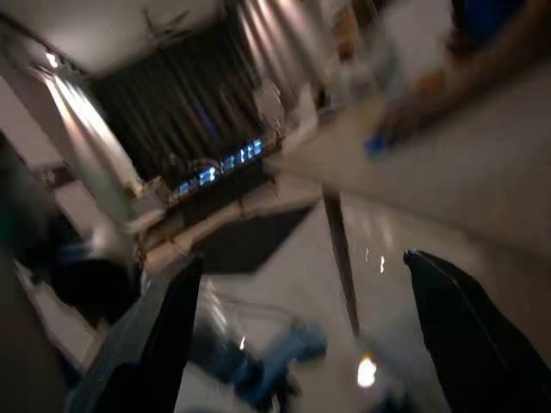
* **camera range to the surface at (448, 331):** 0.084 meters
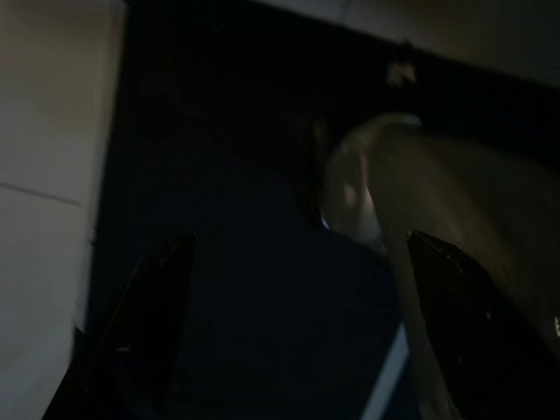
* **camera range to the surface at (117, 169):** 0.624 meters
